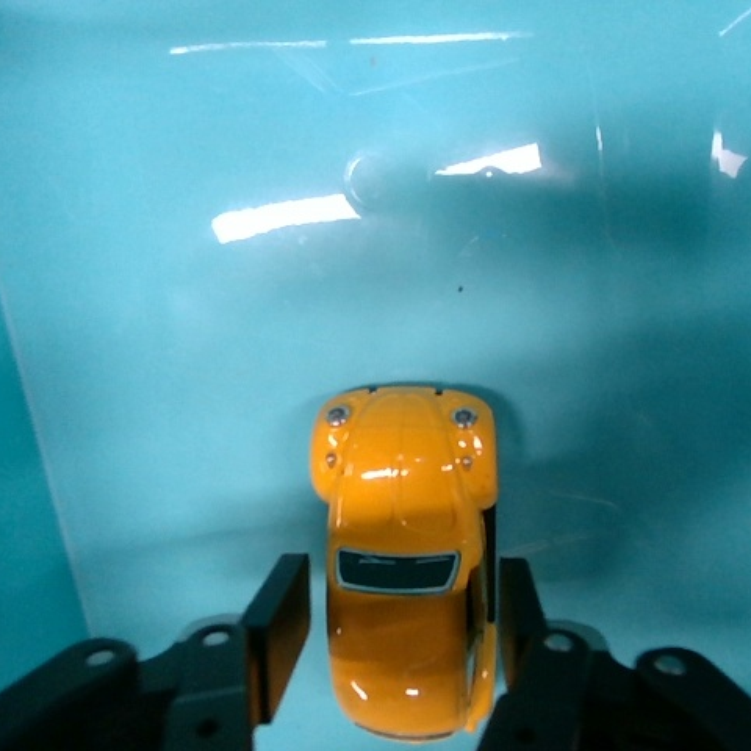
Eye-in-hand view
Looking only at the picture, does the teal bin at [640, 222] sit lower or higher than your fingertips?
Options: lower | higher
higher

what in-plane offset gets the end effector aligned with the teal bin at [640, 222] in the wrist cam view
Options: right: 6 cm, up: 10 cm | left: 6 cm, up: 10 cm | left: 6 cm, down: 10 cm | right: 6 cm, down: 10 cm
right: 6 cm, up: 10 cm

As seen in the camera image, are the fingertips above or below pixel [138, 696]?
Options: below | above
above

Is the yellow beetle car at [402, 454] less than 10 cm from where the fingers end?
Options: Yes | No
Yes

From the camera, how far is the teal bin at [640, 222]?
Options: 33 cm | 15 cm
15 cm

